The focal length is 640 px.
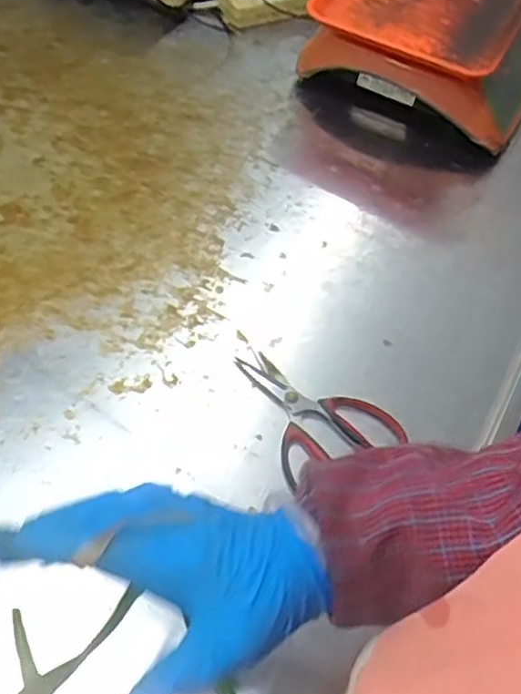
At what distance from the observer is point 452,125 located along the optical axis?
816 mm

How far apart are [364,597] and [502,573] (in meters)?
0.076

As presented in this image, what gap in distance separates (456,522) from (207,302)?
426mm

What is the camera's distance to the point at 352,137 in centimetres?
91.8

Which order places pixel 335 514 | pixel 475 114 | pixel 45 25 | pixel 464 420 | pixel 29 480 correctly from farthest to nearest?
pixel 45 25 → pixel 475 114 → pixel 464 420 → pixel 29 480 → pixel 335 514

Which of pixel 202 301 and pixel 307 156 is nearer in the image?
pixel 202 301

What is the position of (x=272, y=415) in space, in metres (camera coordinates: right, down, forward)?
(0.012, 0.068, 0.626)

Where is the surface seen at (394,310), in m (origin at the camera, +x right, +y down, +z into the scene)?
(0.146, -0.040, 0.706)

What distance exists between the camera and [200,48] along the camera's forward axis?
0.922 m

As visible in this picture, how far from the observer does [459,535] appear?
324mm

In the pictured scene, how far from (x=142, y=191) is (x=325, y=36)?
319mm

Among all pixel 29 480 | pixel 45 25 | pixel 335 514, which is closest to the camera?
pixel 335 514

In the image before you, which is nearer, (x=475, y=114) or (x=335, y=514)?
(x=335, y=514)

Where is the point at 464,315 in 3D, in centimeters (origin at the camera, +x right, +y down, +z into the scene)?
(22.3, -3.4, 71.2)

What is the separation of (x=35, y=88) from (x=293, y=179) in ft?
1.218

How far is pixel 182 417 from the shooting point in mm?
625

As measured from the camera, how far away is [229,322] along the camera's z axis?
0.685 metres

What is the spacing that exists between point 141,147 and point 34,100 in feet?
0.551

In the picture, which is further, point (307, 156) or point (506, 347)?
point (307, 156)

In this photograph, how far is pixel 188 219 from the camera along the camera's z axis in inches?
29.85

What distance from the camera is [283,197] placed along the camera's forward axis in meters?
0.784

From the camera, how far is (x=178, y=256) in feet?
2.394

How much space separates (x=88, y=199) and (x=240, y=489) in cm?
40.3
